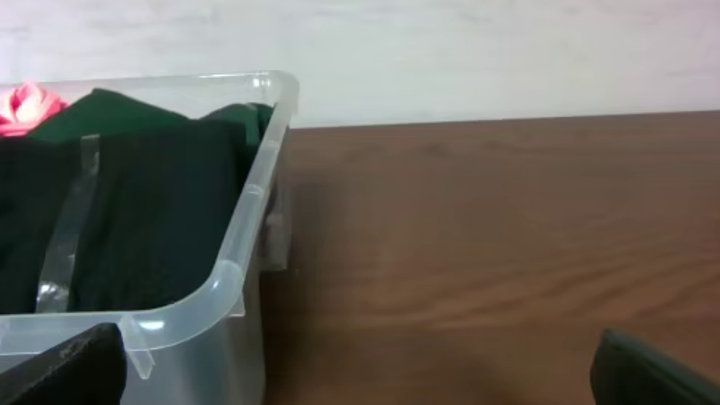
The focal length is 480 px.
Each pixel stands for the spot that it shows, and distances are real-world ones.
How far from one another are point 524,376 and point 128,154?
0.899 ft

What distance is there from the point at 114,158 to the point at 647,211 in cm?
43.6

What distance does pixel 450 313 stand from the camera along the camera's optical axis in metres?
0.34

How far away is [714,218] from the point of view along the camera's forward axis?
0.41 m

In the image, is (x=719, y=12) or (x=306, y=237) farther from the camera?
(x=719, y=12)

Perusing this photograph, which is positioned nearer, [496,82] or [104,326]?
[104,326]

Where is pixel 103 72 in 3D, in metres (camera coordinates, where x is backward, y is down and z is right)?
(-0.584, -0.163, -0.321)

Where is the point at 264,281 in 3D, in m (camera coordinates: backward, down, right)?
(-0.375, 0.062, -0.075)

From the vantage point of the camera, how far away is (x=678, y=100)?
2.021 feet

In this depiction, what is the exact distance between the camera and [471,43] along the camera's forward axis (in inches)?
22.75

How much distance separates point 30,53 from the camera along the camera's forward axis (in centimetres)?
57.3

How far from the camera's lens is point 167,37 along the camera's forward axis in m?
0.56

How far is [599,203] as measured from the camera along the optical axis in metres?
0.44

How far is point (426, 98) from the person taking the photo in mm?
613

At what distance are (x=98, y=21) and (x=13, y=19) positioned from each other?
0.334ft

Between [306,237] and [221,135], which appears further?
[306,237]

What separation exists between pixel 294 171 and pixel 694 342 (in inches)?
15.09

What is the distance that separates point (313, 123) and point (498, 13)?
0.870 feet

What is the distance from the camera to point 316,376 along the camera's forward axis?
29.7 cm

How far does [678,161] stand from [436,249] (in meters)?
0.31

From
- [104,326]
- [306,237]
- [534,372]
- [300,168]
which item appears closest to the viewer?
[104,326]

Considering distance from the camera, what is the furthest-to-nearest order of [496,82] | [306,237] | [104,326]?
[496,82], [306,237], [104,326]

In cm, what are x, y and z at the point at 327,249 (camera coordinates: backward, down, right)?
(-40.5, 4.0, -2.8)
